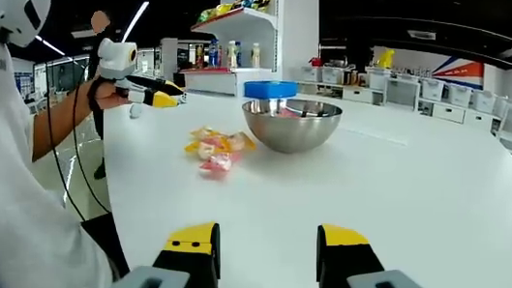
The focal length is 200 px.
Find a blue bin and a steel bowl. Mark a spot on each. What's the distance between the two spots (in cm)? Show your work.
Blue bin: at (259, 90), depth ≈ 109.0 cm
Steel bowl: at (289, 126), depth ≈ 32.1 cm
Gap across the image ≈ 22.0 cm
Depth gap = 109.0 - 32.1 = 76.9 cm
Total distance = √(gap across the image² + depth gap²) = √(22.0² + 76.9²) = 80.0 cm
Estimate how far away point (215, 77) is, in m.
1.25
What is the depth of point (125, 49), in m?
0.29
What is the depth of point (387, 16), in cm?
377.2
